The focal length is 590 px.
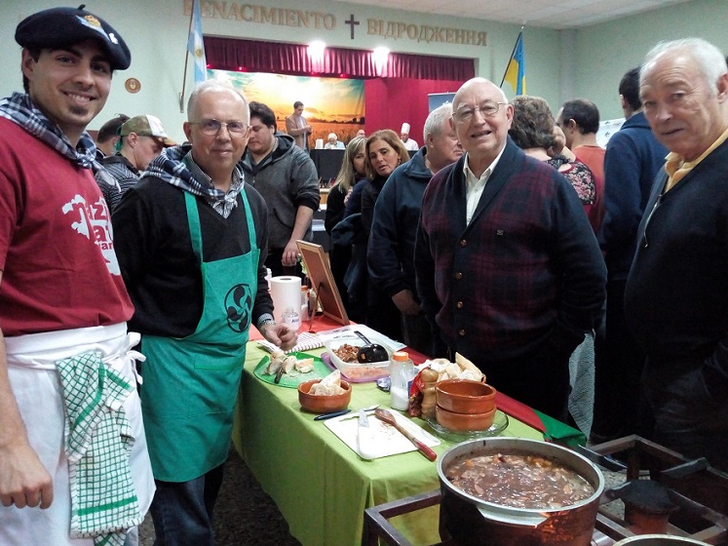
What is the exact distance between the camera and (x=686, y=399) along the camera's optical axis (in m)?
1.43

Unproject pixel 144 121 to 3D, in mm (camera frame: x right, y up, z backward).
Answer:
(-1205, 833, -3243)

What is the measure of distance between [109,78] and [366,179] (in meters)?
2.10

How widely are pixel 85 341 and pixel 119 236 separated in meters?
0.40

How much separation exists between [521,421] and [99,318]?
1.04 metres

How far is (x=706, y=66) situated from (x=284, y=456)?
1500mm

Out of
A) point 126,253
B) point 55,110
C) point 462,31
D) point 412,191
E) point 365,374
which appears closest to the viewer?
point 55,110

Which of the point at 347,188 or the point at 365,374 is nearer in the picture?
the point at 365,374

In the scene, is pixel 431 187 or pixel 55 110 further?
pixel 431 187

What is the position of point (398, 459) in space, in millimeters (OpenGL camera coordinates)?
(76, -415, -1301)

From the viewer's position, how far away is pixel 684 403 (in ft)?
4.70

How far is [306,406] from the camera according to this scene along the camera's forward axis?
61.9 inches

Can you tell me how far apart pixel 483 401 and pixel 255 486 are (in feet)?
5.66

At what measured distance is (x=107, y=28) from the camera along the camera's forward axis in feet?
4.14

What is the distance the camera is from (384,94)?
11455mm

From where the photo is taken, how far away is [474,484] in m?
0.88

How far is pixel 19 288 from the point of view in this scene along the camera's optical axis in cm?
112

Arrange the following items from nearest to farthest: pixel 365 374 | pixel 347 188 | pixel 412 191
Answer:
pixel 365 374
pixel 412 191
pixel 347 188

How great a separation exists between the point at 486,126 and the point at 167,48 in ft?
22.0

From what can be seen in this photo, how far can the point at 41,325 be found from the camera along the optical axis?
1.14 metres

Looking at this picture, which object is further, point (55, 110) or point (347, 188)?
point (347, 188)

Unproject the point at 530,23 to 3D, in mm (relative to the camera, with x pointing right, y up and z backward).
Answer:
(2752, 4110, -9613)

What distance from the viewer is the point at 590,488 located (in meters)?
0.86
